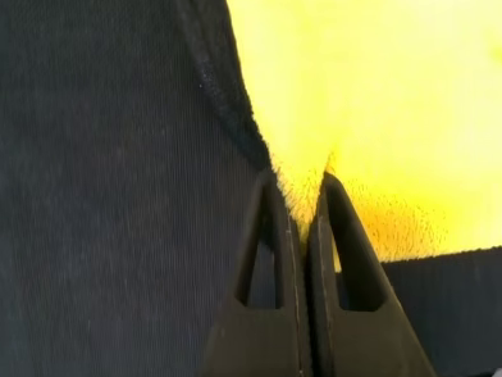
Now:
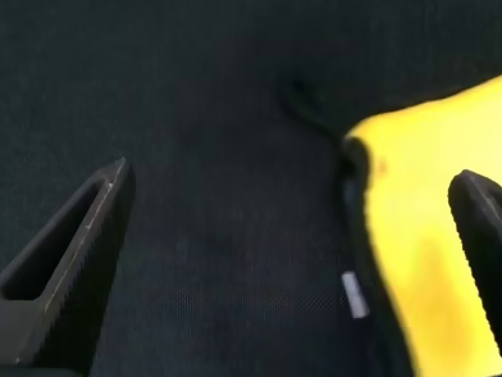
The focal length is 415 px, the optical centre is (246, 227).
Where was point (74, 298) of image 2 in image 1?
on the gripper
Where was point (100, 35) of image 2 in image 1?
out of view
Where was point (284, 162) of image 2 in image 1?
out of view
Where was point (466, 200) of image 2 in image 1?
on the gripper
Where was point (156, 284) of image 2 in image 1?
out of view
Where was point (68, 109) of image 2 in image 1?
out of view
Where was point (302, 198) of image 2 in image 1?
out of view
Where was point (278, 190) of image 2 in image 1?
out of view
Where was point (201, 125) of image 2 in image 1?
out of view
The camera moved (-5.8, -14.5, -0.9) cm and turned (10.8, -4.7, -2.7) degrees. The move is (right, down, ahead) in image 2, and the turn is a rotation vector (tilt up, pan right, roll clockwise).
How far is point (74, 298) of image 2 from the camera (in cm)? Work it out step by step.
In image 1: it moves with the camera, so can't triangulate
Depth by eye ≈ 8.5 cm
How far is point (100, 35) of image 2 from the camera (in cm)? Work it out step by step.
In image 1: out of view, so can't triangulate
Depth by eye ≈ 21.8 cm
